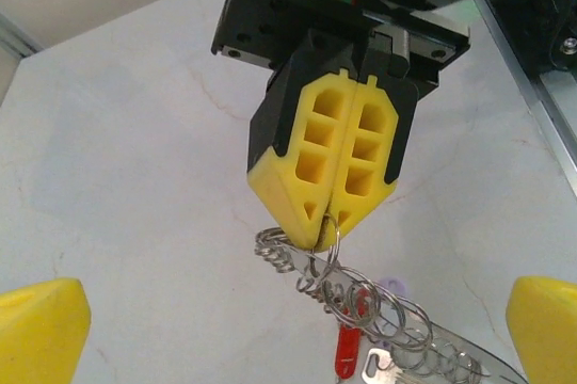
Question: Do you know how far the fingertips are from the keys near (346, 349)? Answer in inches. Round it. Answer in JSON.
Answer: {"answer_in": 9}

